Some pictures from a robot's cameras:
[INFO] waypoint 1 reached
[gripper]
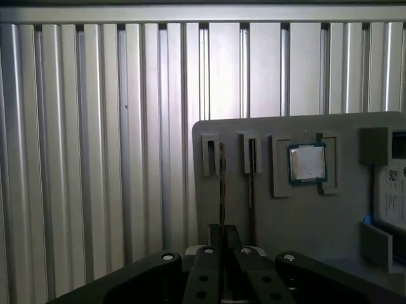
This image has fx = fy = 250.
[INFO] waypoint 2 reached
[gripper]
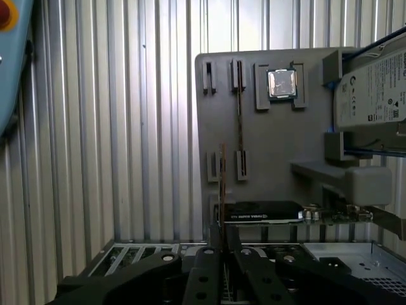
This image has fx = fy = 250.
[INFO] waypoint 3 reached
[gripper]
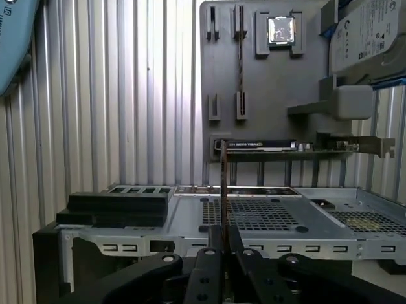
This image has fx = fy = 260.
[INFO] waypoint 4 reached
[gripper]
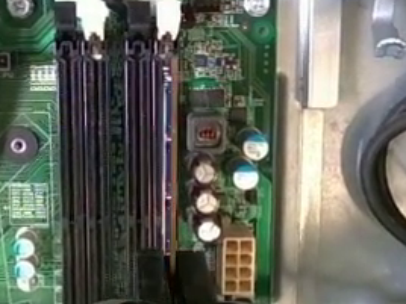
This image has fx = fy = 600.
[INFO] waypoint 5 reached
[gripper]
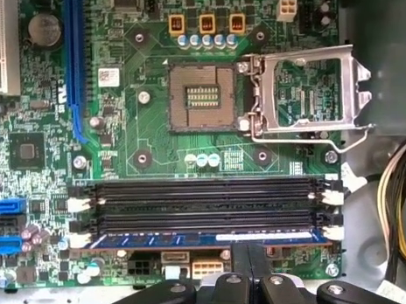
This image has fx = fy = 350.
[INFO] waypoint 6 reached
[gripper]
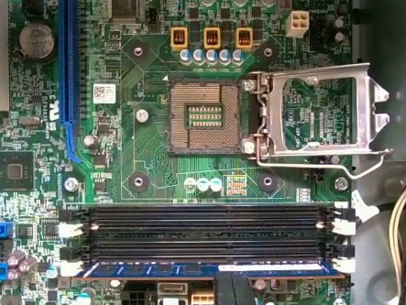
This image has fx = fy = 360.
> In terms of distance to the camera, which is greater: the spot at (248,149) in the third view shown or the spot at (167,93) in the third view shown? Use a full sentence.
Of the spot at (248,149) in the third view shown and the spot at (167,93) in the third view shown, the one with the larger depth is the spot at (167,93) in the third view shown.
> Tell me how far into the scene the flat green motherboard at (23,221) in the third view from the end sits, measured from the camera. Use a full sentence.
Along the camera's viewing axis, the flat green motherboard at (23,221) in the third view from the end is 18.9 centimetres out.
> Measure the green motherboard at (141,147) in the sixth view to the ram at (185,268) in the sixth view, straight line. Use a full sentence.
The distance from the green motherboard at (141,147) in the sixth view to the ram at (185,268) in the sixth view is 7.3 centimetres.
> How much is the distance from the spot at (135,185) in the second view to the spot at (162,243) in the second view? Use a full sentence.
The segment joining the spot at (135,185) in the second view and the spot at (162,243) in the second view has a length of 8.5 centimetres.
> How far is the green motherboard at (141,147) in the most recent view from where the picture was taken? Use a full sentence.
The green motherboard at (141,147) in the most recent view sits 21.1 centimetres from the camera.
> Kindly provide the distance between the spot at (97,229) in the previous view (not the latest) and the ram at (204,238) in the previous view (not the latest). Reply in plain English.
Straight-line distance, the spot at (97,229) in the previous view (not the latest) to the ram at (204,238) in the previous view (not the latest): 6.6 centimetres.
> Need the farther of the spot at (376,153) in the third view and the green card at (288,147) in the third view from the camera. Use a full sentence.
Between the spot at (376,153) in the third view and the green card at (288,147) in the third view, the object deeper in the scene is the green card at (288,147) in the third view.
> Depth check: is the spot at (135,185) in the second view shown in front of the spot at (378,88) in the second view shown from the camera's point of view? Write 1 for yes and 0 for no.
0
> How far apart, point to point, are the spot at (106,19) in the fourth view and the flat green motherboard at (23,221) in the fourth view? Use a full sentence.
Measured in 3D, the distance from the spot at (106,19) in the fourth view to the flat green motherboard at (23,221) in the fourth view is 7.1 centimetres.
